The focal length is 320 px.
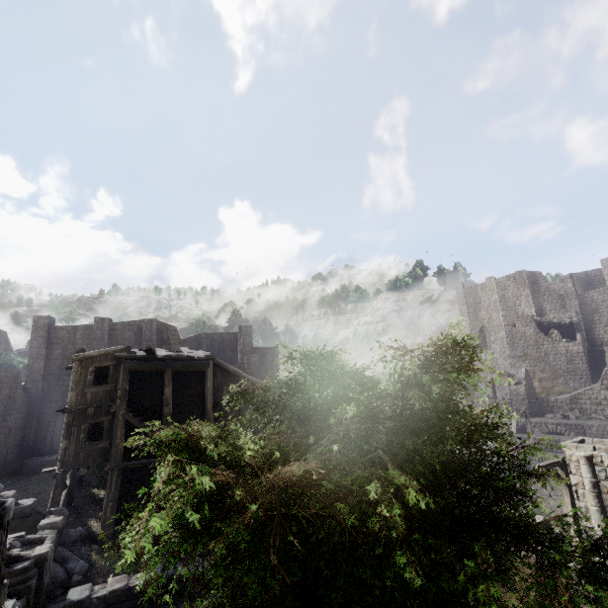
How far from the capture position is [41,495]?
2051 centimetres

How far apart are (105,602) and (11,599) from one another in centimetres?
280

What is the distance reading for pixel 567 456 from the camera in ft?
44.7

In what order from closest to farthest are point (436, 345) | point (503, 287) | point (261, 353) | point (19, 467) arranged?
point (436, 345) → point (19, 467) → point (261, 353) → point (503, 287)

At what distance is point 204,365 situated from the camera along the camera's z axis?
1888 centimetres

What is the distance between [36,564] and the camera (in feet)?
32.3

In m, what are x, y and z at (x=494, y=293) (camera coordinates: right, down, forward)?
(30.90, -1.69, 51.59)

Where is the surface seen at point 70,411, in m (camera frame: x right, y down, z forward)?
(-11.63, 5.38, 15.60)

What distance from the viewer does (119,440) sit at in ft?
52.6

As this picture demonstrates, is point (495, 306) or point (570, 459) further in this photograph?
point (495, 306)

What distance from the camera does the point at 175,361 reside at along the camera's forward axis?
1837cm

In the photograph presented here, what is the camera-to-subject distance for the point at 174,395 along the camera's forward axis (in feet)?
64.8

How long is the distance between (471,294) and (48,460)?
5898 cm

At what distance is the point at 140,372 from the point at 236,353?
23480 mm

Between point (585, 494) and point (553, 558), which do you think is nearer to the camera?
point (553, 558)

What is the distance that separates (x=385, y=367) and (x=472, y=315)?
183 feet

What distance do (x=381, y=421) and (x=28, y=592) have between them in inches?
505

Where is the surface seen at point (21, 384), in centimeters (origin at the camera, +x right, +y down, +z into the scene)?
(-2363, 672, 2618)

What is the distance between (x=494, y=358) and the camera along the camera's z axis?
155 ft

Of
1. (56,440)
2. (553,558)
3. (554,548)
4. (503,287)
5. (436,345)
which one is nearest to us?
(553,558)

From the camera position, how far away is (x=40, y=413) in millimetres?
27714

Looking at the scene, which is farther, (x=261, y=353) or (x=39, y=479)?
(x=261, y=353)

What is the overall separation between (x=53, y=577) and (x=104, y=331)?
22.3 m
